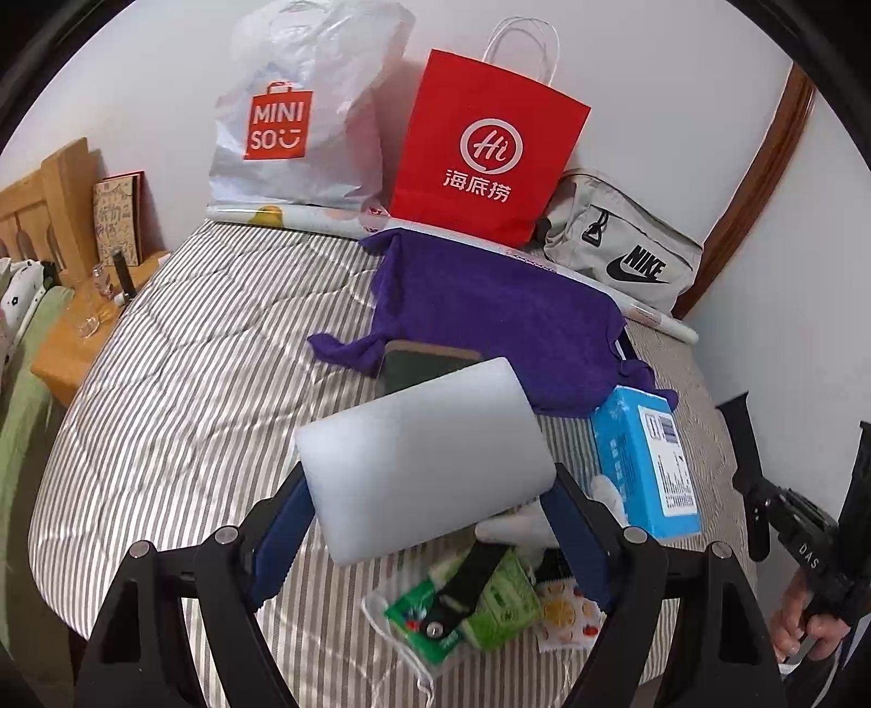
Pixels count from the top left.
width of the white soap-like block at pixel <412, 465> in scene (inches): 1.9
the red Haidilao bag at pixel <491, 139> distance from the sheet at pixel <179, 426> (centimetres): 48.1
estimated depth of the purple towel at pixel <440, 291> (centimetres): 38.5
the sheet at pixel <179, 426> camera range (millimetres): 214
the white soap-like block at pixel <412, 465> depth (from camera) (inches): 4.0
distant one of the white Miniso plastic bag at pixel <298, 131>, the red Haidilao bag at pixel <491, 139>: red Haidilao bag
